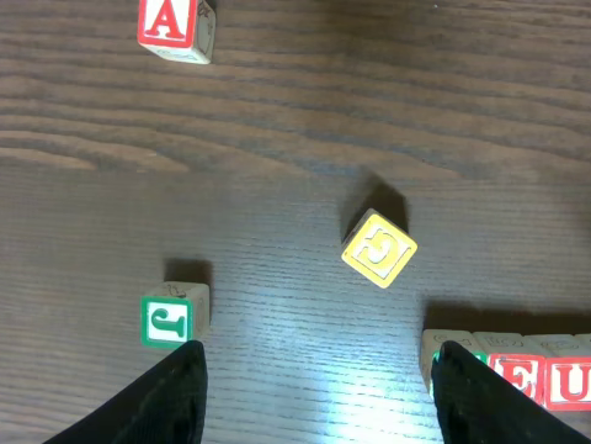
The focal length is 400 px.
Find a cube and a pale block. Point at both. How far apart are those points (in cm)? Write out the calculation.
Cube: at (175, 304), depth ≈ 22.3 cm
Pale block: at (517, 355), depth ≈ 21.3 cm
Difference across the image ≈ 18.9 cm
Depth difference = 22.3 - 21.3 = 1.0 cm
Distance = sqrt(difference across the image^2 + depth difference^2) = sqrt(18.9^2 + 1.0^2) = 18.9 cm
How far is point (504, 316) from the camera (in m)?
0.24
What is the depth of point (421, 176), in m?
0.23
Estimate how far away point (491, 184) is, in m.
0.23
